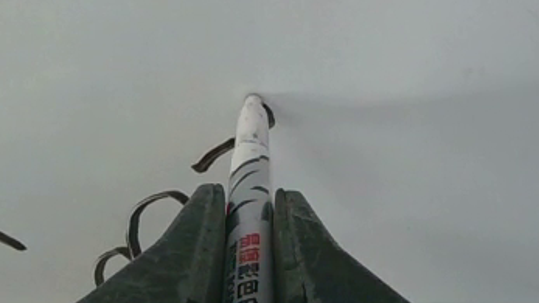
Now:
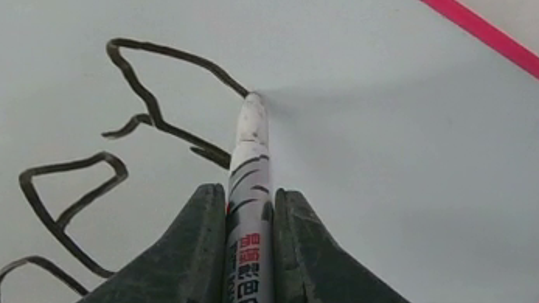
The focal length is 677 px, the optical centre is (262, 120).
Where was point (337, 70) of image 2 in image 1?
[489, 33]
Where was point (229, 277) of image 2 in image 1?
on the gripper
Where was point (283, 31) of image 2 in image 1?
out of view
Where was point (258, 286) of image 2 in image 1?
on the gripper
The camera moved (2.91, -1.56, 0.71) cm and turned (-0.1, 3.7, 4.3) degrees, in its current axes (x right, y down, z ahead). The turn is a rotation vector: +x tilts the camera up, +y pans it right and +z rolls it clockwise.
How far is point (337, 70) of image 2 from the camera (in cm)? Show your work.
Same point in image 1: (489, 33)
Lens distortion: small
With the camera's turn undone = (489, 33) rotated by (0.1, -3.7, -4.3) degrees = (434, 19)
Shift in x = 434 - 337 = 97 px
Pixels from centre = 434 - 262 = 172 px
Depth = (focal length * move right - pixels from centre * move ahead) / shift = (677 * 2.91 - 172 * 0.71) / 97 = (1970.07 - 122.12) / 97 = 1847.95 / 97 = 19.1 cm
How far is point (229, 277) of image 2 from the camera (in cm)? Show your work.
Same point in image 1: it moves with the camera, so can't triangulate
Depth: about 10.9 cm
